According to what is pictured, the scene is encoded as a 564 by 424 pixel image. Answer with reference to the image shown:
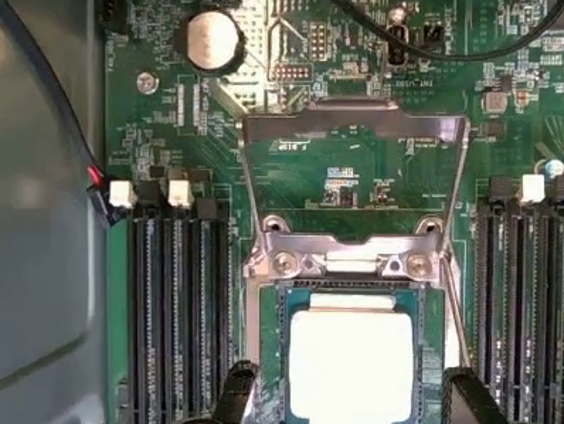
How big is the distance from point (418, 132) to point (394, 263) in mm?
59

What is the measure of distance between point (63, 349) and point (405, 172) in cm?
13.0

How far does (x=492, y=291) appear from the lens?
7.48 inches

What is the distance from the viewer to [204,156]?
205mm

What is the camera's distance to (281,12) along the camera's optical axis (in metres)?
0.199

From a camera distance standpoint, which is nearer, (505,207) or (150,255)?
(505,207)

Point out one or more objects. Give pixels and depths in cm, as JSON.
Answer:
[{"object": "cpu", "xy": [349, 360], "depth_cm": 19.2}]

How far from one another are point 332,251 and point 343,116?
6.3cm

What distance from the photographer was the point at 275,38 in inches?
7.87

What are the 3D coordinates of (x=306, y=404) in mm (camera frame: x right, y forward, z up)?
(9, 194, -67)

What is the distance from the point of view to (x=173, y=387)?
207mm

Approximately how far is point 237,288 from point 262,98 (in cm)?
6.9

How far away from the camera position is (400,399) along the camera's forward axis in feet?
0.626

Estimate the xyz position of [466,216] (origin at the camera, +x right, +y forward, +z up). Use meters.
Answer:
(0.065, 0.193, -0.001)

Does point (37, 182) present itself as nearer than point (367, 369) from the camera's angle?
Yes

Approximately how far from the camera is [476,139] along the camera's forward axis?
7.57 inches

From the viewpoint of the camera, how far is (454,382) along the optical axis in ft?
0.445
